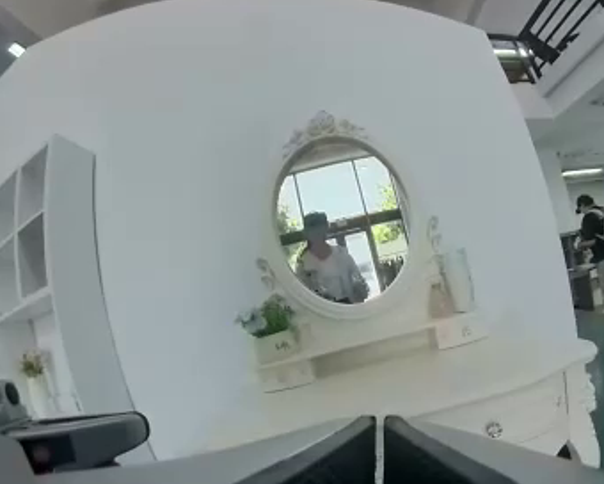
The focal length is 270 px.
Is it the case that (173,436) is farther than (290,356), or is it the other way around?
(173,436)

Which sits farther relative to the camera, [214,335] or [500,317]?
[214,335]

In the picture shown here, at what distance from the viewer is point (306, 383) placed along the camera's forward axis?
2.345ft

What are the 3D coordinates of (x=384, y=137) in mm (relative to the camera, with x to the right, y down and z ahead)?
(266, -366, 887)

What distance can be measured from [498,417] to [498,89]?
1184 mm

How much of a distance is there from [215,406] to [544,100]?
13.017ft

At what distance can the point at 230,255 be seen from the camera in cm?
93.6

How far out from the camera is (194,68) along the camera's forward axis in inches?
44.11

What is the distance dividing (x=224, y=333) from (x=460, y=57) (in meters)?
1.400

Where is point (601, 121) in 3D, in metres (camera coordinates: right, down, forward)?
(3.645, -1.846, 2.045)

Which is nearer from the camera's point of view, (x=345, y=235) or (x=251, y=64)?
(x=345, y=235)

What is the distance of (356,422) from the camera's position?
0.299 ft

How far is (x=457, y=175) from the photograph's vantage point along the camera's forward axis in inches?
32.39

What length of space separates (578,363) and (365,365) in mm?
571

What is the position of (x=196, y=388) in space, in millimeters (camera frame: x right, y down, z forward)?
(-405, 502, 894)

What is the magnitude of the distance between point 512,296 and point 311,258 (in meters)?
0.714

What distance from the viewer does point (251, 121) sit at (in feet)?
3.292

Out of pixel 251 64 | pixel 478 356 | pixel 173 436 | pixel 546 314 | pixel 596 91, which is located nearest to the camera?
pixel 478 356

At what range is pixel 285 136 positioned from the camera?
3.165ft

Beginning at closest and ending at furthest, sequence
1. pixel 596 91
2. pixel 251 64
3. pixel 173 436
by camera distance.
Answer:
pixel 173 436, pixel 251 64, pixel 596 91

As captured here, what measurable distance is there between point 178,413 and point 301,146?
1054mm

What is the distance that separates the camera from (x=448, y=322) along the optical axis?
0.645m

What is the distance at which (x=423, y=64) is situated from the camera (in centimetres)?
92.2
